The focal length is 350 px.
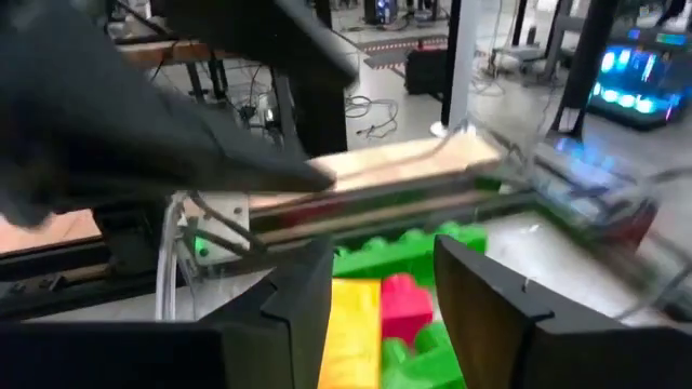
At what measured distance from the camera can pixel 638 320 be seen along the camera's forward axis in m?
0.24

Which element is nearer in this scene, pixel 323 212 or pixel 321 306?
pixel 321 306

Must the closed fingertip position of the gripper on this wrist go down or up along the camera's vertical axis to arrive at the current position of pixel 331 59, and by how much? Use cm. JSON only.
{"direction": "up", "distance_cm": 6.5}

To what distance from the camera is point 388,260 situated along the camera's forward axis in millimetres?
240

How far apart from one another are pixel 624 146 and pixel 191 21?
2564mm

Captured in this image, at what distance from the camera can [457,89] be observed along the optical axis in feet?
7.11

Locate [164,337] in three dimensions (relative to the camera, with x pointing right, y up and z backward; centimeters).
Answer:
(-1.8, -1.4, -3.5)

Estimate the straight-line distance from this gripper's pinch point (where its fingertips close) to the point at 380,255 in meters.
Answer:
0.14

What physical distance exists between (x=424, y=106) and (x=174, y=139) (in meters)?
2.84

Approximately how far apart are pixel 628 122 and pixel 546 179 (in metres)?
2.53

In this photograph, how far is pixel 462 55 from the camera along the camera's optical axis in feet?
6.77

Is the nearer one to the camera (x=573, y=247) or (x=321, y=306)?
(x=321, y=306)

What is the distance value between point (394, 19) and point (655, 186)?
363.1 centimetres

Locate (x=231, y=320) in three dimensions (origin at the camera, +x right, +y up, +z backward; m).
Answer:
(-0.019, -0.021, -0.059)

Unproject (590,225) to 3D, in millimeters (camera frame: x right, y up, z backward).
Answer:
(207, -26, -294)

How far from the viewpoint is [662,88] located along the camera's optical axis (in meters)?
2.11

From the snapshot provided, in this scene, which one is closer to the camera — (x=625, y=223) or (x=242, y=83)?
(x=625, y=223)

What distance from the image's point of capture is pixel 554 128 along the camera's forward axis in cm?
210.4

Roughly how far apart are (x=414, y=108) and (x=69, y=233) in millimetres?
2602

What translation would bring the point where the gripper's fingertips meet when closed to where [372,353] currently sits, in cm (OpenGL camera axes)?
(0.2, -5.6, -5.4)

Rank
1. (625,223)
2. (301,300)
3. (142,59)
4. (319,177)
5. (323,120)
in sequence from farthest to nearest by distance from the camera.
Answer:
(323,120) > (142,59) > (625,223) > (319,177) > (301,300)

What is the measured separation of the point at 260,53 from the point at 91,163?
2.78 inches

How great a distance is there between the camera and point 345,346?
0.17 metres

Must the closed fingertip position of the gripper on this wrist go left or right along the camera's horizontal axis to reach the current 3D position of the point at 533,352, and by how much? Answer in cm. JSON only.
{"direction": "right", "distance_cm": 2.1}

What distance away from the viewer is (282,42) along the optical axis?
122 millimetres

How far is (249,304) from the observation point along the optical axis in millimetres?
65

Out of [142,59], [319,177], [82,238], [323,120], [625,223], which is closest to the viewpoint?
[319,177]
